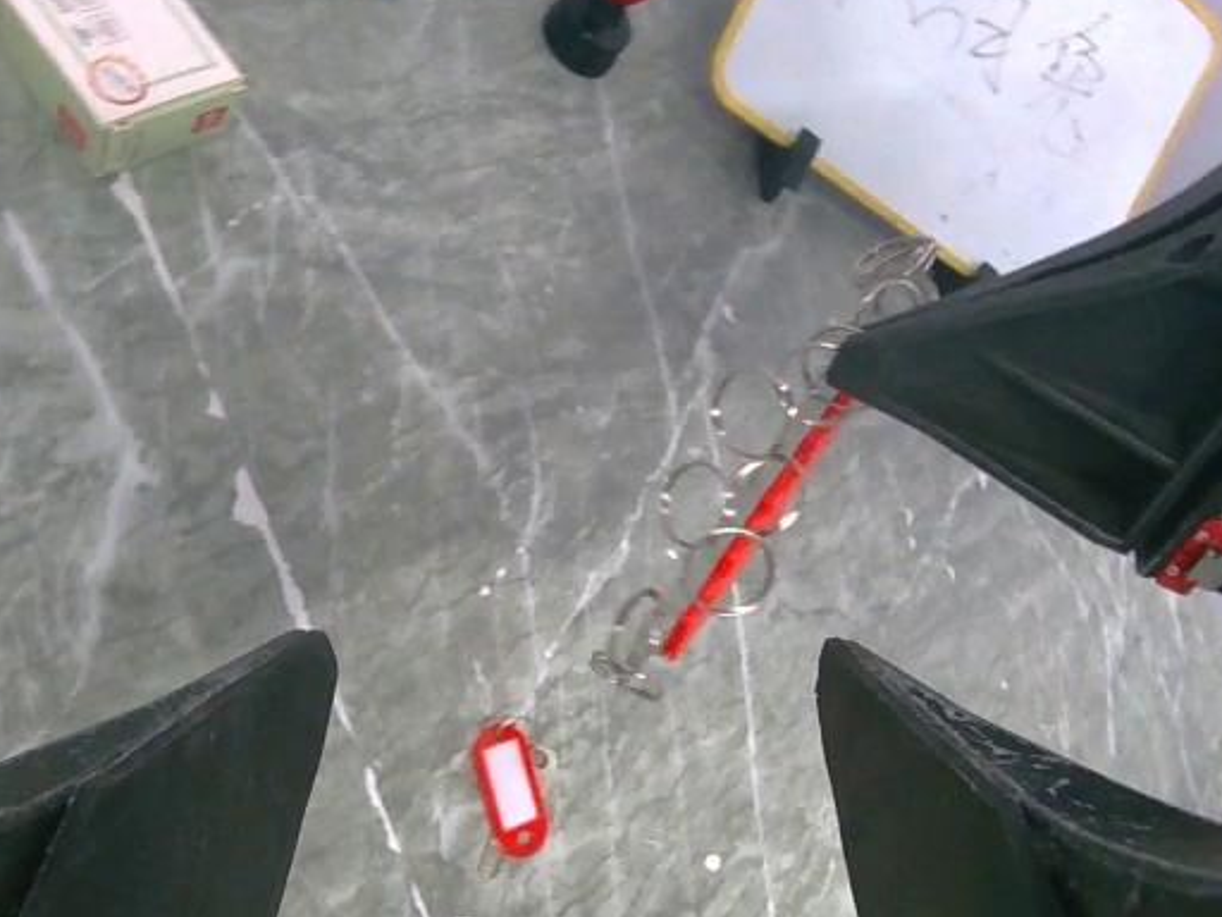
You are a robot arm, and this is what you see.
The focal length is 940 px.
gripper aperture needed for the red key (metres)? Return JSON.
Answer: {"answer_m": 0.023}
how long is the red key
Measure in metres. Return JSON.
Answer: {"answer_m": 0.049}
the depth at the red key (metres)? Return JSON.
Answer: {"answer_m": 0.340}
